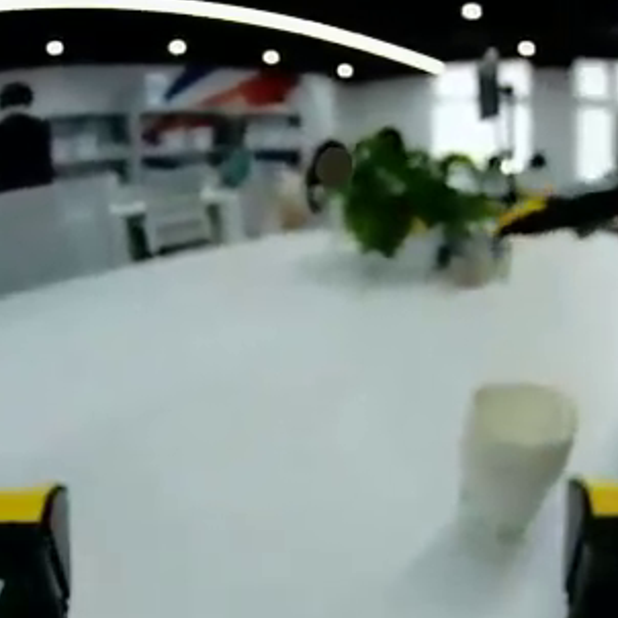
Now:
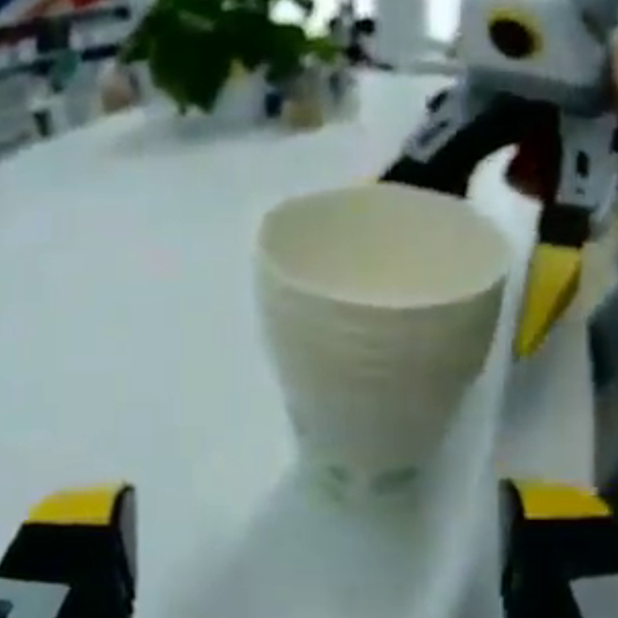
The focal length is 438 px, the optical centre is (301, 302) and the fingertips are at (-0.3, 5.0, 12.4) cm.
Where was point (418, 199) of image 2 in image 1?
[535, 391]
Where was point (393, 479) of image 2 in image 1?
[506, 534]
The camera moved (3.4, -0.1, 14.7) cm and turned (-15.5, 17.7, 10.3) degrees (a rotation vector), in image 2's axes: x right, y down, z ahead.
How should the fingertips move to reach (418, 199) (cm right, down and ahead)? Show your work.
Same point in image 1: (535, 391)
Lens distortion: too large to triangulate
Depth ≈ 13.4 cm
Right of the camera ≈ 3.7 cm
Down from the camera ≈ -3.3 cm
From the fingertips = (right, down, depth) − fingertips = (3.7, -3.3, 13.4) − (-0.3, 5.0, 12.4) = (4.0, -8.3, 1.0) cm
Would closing now pinch that exact spot? no
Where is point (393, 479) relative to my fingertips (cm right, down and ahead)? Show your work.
Same point in image 1: (506, 534)
Lens distortion: too large to triangulate
Depth ≈ 14.3 cm
Right of the camera ≈ 3.2 cm
Down from the camera ≈ 6.3 cm
From the fingertips = (right, down, depth) − fingertips = (3.2, 6.3, 14.3) − (-0.3, 5.0, 12.4) = (3.5, 1.3, 1.9) cm
Would closing now pinch that exact spot? no
